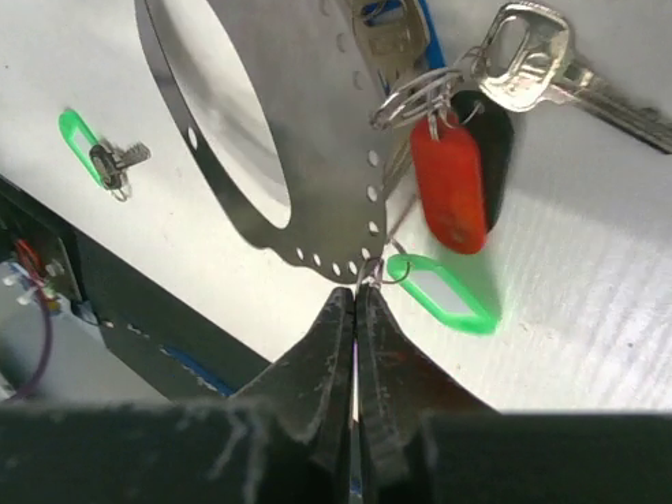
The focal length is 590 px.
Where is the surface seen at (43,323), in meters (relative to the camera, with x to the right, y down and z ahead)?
(-0.269, 0.065, 0.555)

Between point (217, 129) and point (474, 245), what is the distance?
0.120m

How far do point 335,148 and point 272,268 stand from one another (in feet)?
0.311

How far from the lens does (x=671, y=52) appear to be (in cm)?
12.2

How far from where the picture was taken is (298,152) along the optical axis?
0.200m

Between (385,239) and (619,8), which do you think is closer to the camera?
(619,8)

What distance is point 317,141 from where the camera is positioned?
190 millimetres

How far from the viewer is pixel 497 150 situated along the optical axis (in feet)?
0.526

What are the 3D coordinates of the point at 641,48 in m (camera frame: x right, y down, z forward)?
(0.068, -0.045, 0.126)

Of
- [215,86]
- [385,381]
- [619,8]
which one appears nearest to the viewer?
[385,381]

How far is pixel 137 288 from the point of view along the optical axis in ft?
1.242

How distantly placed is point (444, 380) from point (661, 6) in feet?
0.309

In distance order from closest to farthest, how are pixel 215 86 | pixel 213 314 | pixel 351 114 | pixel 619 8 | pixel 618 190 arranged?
1. pixel 619 8
2. pixel 618 190
3. pixel 351 114
4. pixel 215 86
5. pixel 213 314

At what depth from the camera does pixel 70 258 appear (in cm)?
41.7

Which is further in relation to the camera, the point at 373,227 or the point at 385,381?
the point at 373,227

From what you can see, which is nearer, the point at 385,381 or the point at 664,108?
the point at 385,381

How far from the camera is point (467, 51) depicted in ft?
0.501

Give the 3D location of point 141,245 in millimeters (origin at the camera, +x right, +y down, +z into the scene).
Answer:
(-111, -4, 342)

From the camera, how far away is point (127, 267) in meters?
0.371

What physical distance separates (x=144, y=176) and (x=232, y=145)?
0.083 m

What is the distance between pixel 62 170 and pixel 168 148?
126 millimetres

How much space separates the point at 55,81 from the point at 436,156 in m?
0.239

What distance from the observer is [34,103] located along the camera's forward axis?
0.340 m
